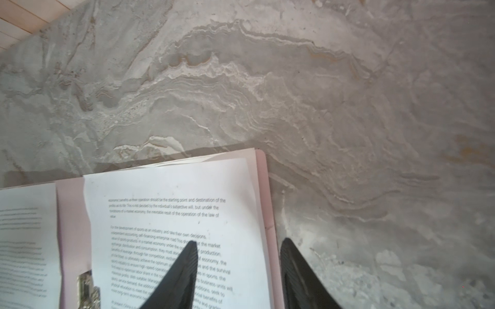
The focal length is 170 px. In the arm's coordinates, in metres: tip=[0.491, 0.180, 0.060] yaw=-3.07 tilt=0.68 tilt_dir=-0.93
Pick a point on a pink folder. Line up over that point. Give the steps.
Pink folder: pixel (74, 228)
Going straight down, the gripper lands at: (254, 227)
Error right in the picture ~ -0.237 m
Error up in the picture ~ -0.029 m
Picture right, in the arm's axes = (cos(yaw), sin(yaw)) = (cos(-3.07), sin(-3.07)) = (-0.997, -0.072)
Picture up, in the arm's axes = (-sin(yaw), cos(yaw)) = (0.072, -0.997)
Move = error right * picture right + error up * picture up = -0.237 * (-0.997, -0.072) + (-0.029) * (0.072, -0.997) = (0.234, 0.046) m
New position = tip + move = (0.491, 0.180) + (0.234, 0.046) = (0.725, 0.226) m
Length of the move = sqrt(0.234**2 + 0.046**2) = 0.238 m
Lined up before the move (within 0.02 m)? 0.238 >= 0.02, so no
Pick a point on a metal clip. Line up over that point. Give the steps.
Metal clip: pixel (88, 292)
Going straight down, the gripper lands at: (254, 227)
Error right in the picture ~ -0.197 m
Error up in the picture ~ -0.090 m
Picture right, in the arm's axes = (cos(yaw), sin(yaw)) = (cos(-3.07), sin(-3.07)) = (-0.997, -0.072)
Picture up, in the arm's axes = (-sin(yaw), cos(yaw)) = (0.072, -0.997)
Move = error right * picture right + error up * picture up = -0.197 * (-0.997, -0.072) + (-0.090) * (0.072, -0.997) = (0.190, 0.104) m
New position = tip + move = (0.491, 0.180) + (0.190, 0.104) = (0.681, 0.284) m
Length of the move = sqrt(0.190**2 + 0.104**2) = 0.217 m
Lined up before the move (within 0.02 m)? 0.217 >= 0.02, so no
